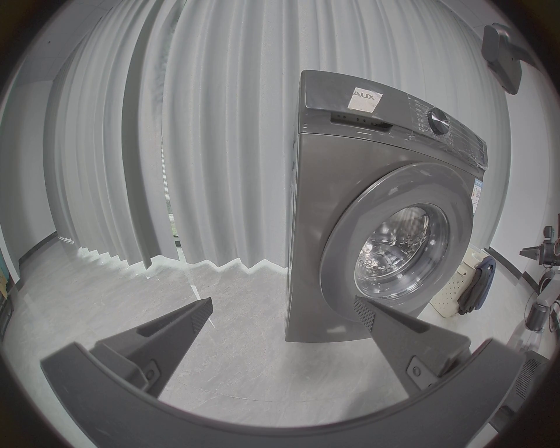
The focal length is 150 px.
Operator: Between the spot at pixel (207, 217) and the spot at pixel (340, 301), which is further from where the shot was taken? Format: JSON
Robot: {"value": "spot at pixel (207, 217)"}
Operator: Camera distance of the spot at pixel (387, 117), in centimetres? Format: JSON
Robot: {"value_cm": 20}
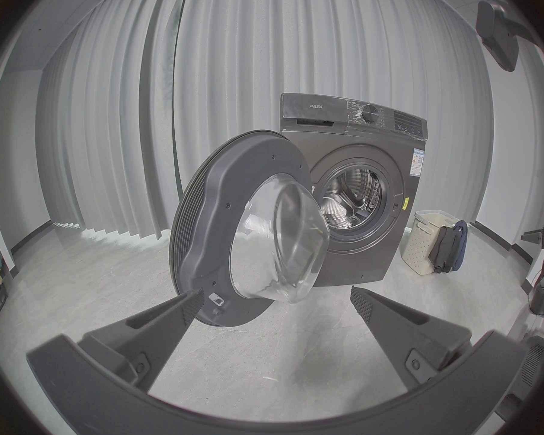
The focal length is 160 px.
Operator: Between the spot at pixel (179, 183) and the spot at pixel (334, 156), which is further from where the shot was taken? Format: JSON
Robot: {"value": "spot at pixel (179, 183)"}
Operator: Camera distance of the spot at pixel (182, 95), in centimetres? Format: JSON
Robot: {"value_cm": 78}
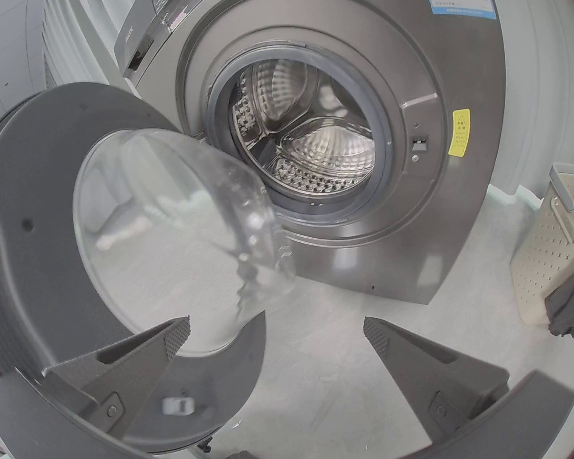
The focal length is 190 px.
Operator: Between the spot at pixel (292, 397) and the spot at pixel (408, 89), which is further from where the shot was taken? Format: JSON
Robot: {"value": "spot at pixel (292, 397)"}
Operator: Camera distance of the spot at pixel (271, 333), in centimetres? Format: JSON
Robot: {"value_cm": 57}
